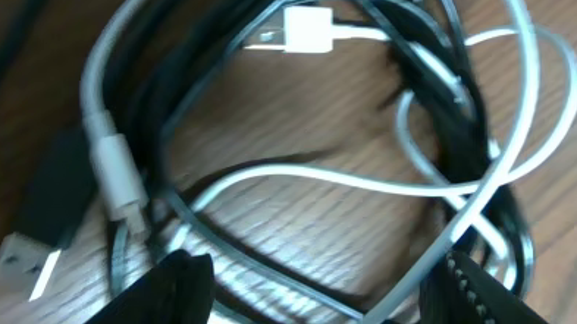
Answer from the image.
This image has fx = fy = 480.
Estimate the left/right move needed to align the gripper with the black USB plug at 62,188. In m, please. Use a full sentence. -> The off-center distance of the black USB plug at 62,188 from the gripper centerline is 0.06 m to the left.
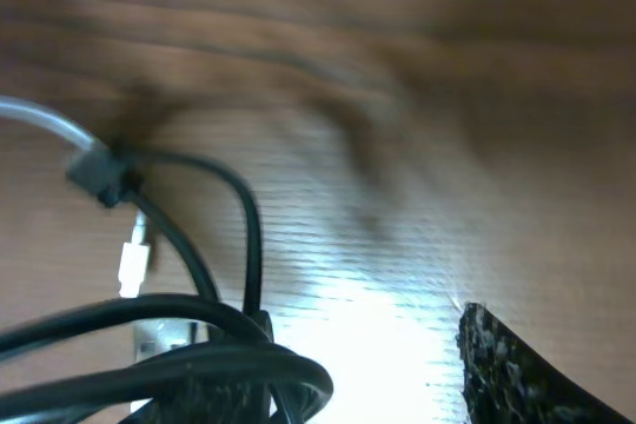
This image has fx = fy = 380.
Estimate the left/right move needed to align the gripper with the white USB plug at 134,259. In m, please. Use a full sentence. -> The off-center distance of the white USB plug at 134,259 from the gripper centerline is 0.11 m to the left.
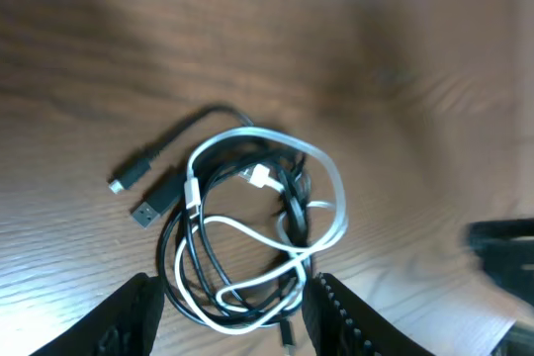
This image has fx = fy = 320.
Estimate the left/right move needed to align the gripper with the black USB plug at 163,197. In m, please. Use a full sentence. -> The off-center distance of the black USB plug at 163,197 from the gripper centerline is 0.04 m to the left.
